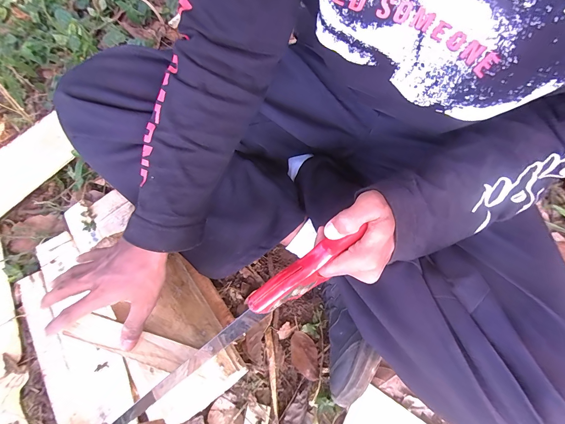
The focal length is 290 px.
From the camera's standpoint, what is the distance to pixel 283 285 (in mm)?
270

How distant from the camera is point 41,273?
0.463 metres

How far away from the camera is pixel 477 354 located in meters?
0.268

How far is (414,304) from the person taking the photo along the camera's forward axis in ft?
0.999

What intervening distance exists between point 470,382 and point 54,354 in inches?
20.36

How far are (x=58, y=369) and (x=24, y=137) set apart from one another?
1.451 feet

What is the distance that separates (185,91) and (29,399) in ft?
1.529

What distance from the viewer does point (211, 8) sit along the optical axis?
0.271 metres

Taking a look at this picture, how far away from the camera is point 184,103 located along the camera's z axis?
1.000ft

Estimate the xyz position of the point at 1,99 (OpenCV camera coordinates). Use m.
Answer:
(-0.644, -0.258, 0.672)

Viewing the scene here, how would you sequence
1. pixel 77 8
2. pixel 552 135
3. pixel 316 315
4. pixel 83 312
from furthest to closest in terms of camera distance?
pixel 77 8
pixel 316 315
pixel 83 312
pixel 552 135

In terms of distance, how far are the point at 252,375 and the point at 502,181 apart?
39.3cm

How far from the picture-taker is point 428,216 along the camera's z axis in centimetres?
28.6

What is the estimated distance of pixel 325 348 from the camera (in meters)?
0.447

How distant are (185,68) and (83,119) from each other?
0.135m

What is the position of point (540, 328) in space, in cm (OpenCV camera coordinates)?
(22.5, 10.2, 25.6)

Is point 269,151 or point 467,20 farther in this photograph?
point 269,151

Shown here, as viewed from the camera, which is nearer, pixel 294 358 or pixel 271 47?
pixel 271 47

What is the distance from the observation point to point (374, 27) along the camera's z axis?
260mm

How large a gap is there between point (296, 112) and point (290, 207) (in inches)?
5.32

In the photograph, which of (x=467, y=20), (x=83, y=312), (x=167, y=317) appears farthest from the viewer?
(x=167, y=317)

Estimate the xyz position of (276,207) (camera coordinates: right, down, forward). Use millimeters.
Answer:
(-9, -6, 420)

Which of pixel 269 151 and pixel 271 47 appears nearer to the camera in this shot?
pixel 271 47
